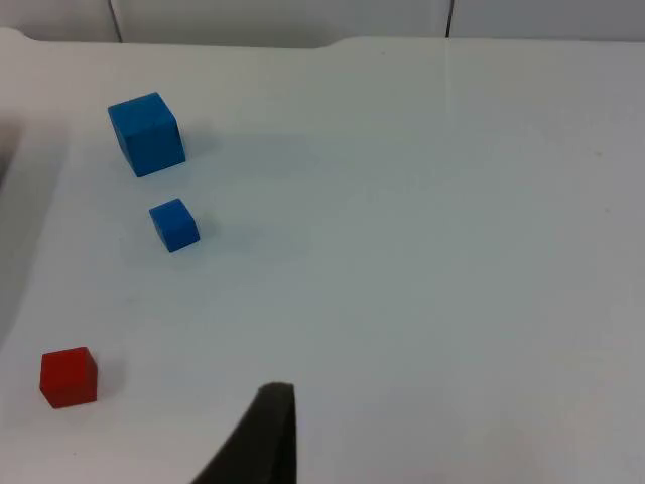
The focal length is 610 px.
the depth at the big blue cube at (147, 135) in cm?
=> 55.0
Between the red cube at (69, 377) and the small blue cube at (174, 224), which is at greater depth?
=> small blue cube
Between point (353, 307) and point (148, 41), how much farther out is the latter in cm?
=> 29.1
Does point (254, 26) or point (97, 448) sit farther from the camera?
=> point (254, 26)
Where along the depth axis is point (553, 260), counting from the camera in cm?
=> 51.0
I want to know how far point (206, 133) is from the camera. Use cm.
=> 62.6
How far is point (513, 44) from me, looking through this camera in cm?
=> 72.5
